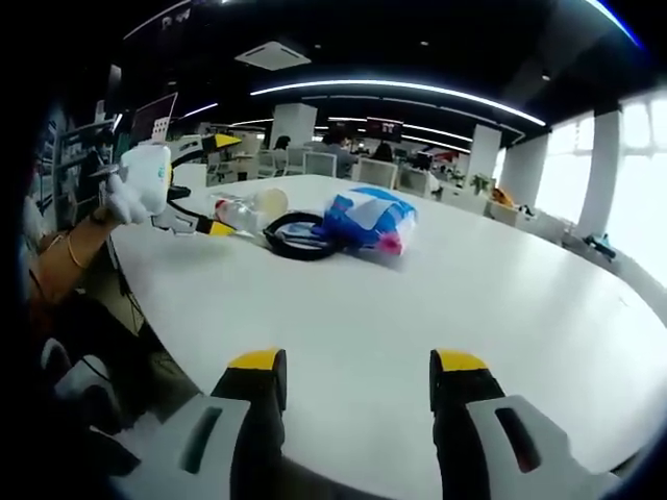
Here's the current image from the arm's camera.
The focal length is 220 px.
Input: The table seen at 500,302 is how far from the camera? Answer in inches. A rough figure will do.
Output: Its depth is about 11 inches.
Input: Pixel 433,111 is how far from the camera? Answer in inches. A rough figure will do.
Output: Its depth is about 169 inches.
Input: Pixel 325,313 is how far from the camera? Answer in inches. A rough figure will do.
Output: Its depth is about 8 inches.
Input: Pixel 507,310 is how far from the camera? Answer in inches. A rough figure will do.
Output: Its depth is about 10 inches.
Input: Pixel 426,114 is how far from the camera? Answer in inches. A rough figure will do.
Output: Its depth is about 171 inches.
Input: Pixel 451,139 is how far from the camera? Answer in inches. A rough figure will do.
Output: Its depth is about 177 inches.
